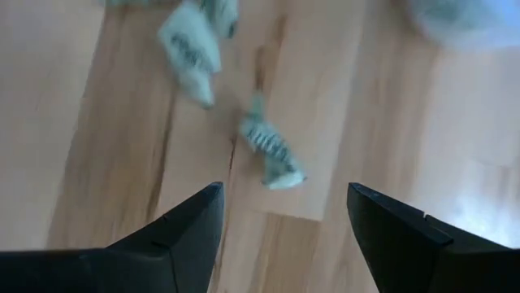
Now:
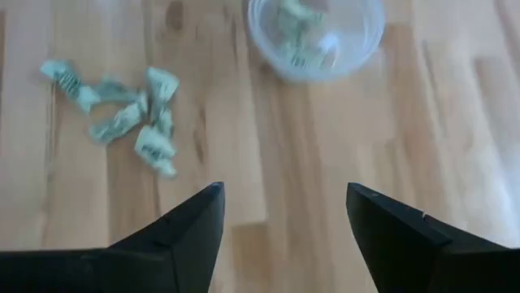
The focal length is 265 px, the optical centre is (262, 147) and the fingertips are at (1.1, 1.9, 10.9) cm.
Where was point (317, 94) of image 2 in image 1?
[447, 65]
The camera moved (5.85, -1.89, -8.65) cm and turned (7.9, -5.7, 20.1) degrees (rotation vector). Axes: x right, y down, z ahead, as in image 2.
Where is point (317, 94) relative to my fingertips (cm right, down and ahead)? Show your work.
Same point in image 1: (447, 65)
Lens distortion: small
Without the rotation = (447, 65) rotated by (-7.9, 5.7, -20.1) degrees = (443, 35)
Disparity in x = 443 - 317 = 126 px
Pixels from centre = 443 - 262 = 181 px
Depth = (focal length × move right - pixels from centre × move ahead) / disparity = (265 × 5.85 - 181 × (-8.65)) / 126 = (1550.25 - (-1565.65)) / 126 = 3115.9 / 126 = 24.7 cm
Right of the camera = (x - centre x) × depth / focal length = (317 - 262) × 24.7 / 265 = 5.1 cm
Down from the camera = (y - centre y) × depth / focal length = (94 - 147) × 24.7 / 265 = -4.9 cm
From the fingertips = (right, down, depth) - fingertips = (5.1, -4.9, 24.7) - (1.1, 1.9, 10.9) = (4.0, -6.8, 13.8) cm
Between the fingers? no
